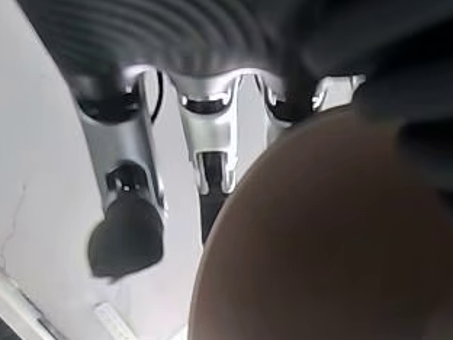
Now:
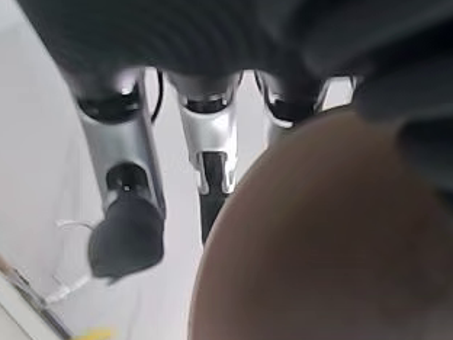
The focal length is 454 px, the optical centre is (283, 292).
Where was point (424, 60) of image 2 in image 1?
on the gripper
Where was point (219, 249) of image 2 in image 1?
on the gripper
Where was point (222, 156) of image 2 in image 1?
on the gripper
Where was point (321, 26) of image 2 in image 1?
on the gripper
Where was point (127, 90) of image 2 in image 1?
on the gripper
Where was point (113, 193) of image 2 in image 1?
on the gripper
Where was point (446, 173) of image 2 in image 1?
on the gripper
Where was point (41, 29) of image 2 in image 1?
on the gripper
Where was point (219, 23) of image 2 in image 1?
on the gripper
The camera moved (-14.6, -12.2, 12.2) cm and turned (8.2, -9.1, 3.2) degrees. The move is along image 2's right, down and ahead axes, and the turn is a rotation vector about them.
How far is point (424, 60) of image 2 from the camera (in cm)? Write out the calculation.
In image 1: it moves with the camera, so can't triangulate
Estimated depth ~ 5.8 cm
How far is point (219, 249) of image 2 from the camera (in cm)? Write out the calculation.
In image 1: it moves with the camera, so can't triangulate
Estimated depth ~ 12.8 cm
